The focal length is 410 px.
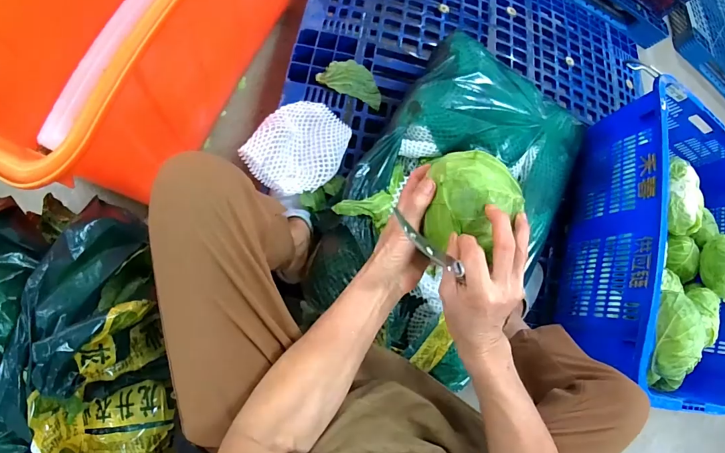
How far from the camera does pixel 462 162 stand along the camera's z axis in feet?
1.363

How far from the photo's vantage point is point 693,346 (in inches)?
20.48

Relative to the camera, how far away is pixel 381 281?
1.420 feet

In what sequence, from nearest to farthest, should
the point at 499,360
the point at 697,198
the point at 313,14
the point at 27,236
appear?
the point at 499,360 → the point at 27,236 → the point at 697,198 → the point at 313,14

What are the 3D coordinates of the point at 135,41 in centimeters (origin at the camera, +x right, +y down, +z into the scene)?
(-24.2, -21.5, 37.1)

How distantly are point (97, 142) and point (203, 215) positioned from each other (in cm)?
23.9

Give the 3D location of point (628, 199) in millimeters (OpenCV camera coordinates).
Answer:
(559, -79, 741)

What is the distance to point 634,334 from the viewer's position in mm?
596

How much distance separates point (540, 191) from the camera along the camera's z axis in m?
0.810

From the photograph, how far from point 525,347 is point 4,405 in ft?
2.812

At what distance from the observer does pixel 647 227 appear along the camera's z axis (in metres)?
0.658

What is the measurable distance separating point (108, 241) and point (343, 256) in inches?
15.51

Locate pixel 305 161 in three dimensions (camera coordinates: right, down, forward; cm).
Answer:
(-10.8, -12.7, 79.2)

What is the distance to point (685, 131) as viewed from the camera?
0.810 meters

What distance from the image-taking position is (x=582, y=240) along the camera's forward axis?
2.887 feet

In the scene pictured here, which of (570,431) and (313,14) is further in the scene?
(313,14)

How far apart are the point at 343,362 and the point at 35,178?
1.256 feet

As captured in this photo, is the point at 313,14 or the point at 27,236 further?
the point at 313,14

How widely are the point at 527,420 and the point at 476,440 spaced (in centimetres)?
10.4

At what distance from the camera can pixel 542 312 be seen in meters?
0.936

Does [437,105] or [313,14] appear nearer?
[437,105]

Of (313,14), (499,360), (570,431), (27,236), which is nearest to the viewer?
(499,360)

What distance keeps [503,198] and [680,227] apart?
2.202ft
